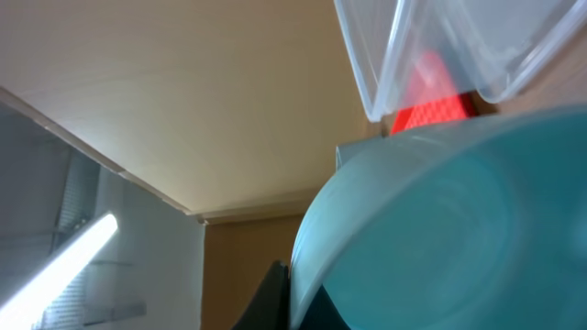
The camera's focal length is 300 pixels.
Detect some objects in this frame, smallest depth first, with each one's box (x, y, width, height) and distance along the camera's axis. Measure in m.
- clear plastic container: [434, 0, 153, 103]; 0.222 m
- fluorescent light: [0, 214, 117, 116]; 1.296 m

